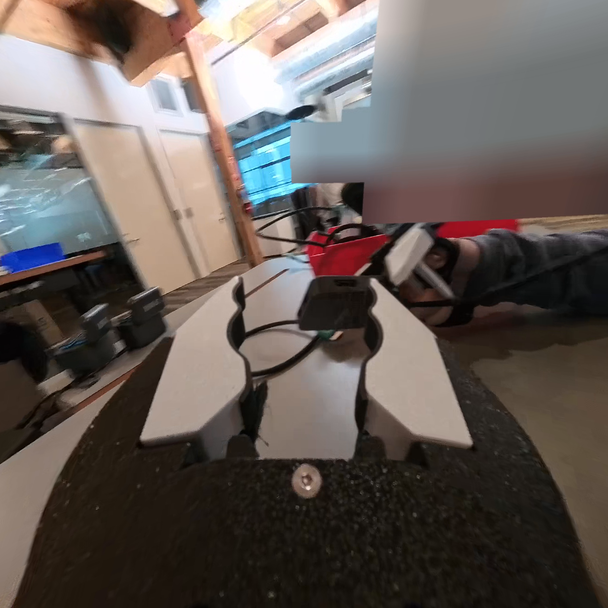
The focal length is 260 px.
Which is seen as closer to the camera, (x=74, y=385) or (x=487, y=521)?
(x=487, y=521)

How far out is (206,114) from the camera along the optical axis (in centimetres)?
326.4

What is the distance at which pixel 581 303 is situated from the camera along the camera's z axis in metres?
0.256

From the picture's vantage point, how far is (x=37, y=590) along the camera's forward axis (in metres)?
0.040

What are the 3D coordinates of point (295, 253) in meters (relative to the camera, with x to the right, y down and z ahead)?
(-0.152, -0.918, 4.605)

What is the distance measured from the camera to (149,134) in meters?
3.852

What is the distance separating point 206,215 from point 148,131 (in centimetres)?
144.1

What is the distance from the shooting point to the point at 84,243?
3.211 meters

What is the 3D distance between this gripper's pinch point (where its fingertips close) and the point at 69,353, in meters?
0.425

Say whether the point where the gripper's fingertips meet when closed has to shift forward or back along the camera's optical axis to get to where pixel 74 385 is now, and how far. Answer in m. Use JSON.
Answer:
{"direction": "forward", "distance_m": 0.212}

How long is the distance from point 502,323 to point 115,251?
4363mm

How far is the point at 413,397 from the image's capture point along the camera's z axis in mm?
70

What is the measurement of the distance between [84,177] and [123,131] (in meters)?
0.953

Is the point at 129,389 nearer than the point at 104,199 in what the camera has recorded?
Yes

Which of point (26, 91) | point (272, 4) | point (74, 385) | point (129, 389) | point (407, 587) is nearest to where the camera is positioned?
point (407, 587)

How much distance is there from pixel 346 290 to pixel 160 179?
4.884 meters

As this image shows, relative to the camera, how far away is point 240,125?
15.870 ft

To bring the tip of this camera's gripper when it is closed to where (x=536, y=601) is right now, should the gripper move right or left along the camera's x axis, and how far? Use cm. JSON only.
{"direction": "right", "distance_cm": 3.3}

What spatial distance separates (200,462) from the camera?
66 mm

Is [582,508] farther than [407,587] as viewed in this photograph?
Yes

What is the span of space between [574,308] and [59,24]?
5115 millimetres

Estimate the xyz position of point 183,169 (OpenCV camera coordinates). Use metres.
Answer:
(-2.069, -2.314, 4.392)

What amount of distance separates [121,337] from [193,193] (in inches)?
192.26

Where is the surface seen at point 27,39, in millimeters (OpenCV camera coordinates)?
(-2936, -2809, 2705)

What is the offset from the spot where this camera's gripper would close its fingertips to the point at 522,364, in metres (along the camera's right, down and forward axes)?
(0.190, 0.068, 0.071)

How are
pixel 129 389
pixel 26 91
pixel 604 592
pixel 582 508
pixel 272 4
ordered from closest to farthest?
pixel 129 389 < pixel 604 592 < pixel 582 508 < pixel 26 91 < pixel 272 4

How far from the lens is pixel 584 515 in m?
0.126
